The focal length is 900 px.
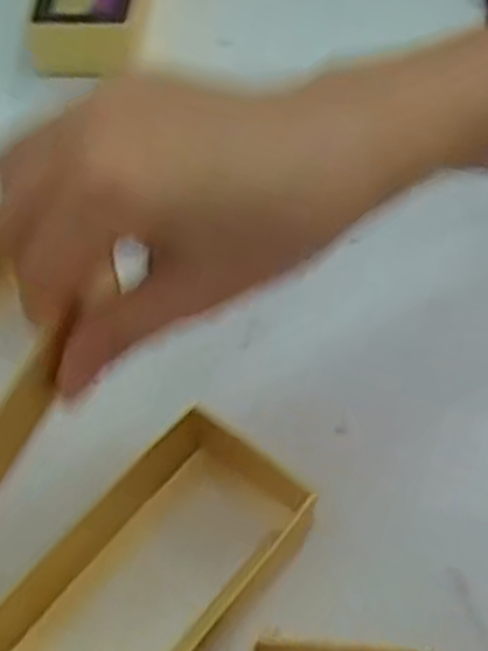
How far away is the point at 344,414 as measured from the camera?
1.154 feet

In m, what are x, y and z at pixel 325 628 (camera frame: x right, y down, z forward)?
(0.027, 0.103, 0.306)

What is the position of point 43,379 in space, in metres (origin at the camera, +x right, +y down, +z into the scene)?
(-0.057, 0.015, 0.252)

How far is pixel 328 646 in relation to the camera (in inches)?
11.84

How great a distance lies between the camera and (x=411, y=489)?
33.6cm

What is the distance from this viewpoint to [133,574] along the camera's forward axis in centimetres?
31.5

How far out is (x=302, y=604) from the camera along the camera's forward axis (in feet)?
1.02

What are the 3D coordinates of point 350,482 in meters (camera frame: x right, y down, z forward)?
(0.039, 0.058, 0.337)

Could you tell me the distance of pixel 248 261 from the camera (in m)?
0.24

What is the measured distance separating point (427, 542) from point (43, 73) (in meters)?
0.30

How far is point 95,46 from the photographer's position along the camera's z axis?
1.460ft

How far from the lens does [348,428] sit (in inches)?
13.73

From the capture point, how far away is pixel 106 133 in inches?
8.62
